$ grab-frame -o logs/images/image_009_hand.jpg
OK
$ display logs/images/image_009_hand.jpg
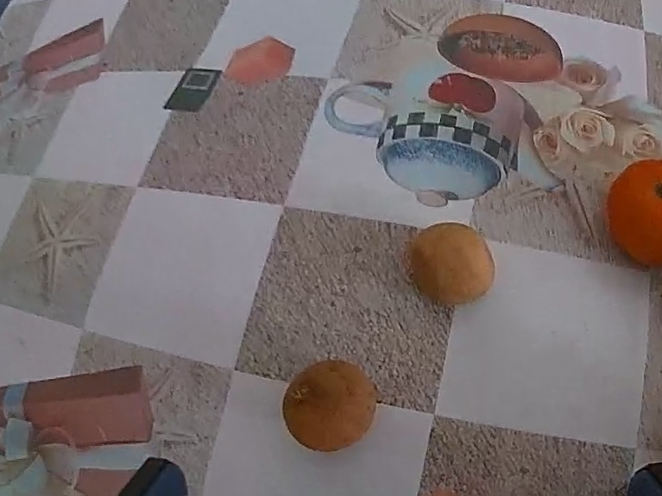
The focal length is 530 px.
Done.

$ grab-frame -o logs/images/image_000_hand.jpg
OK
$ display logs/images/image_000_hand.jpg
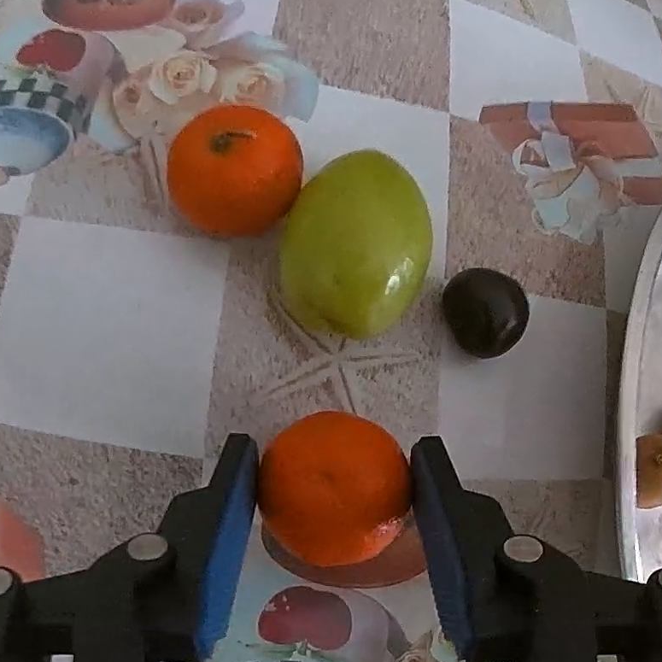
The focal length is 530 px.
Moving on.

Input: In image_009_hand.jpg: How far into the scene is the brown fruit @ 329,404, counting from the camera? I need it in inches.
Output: 5.6
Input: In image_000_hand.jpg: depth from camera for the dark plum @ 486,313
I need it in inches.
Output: 5.6
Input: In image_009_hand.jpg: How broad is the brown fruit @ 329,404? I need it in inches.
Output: 1.1
